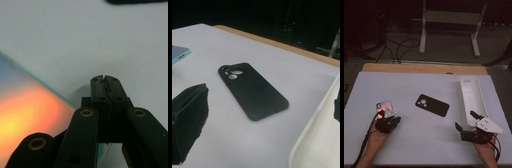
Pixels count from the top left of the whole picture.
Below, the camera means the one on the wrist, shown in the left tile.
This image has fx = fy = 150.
camera to the spot at (136, 56) distance pls
Tell me briefly.
Answer:
Close to 5 inches.
How far does the spot at (77, 65) lie from the point of view of this shot? Tell me briefly.
Answer:
5 inches.
Compare the spot at (19, 109) with the spot at (92, 113): which one is closer to the camera? Answer in a sentence.
Answer:
It's the spot at (92, 113).
Is it the case that the spot at (114, 90) is closer to the camera than the spot at (30, 64)?
Answer:
yep
camera to the spot at (110, 50) distance pls
Tell me briefly.
Answer:
5 inches, roughly.
Work out how far the spot at (30, 64) is from the spot at (92, 113). Tell me briefly.
Answer:
Around 3 inches, point to point.
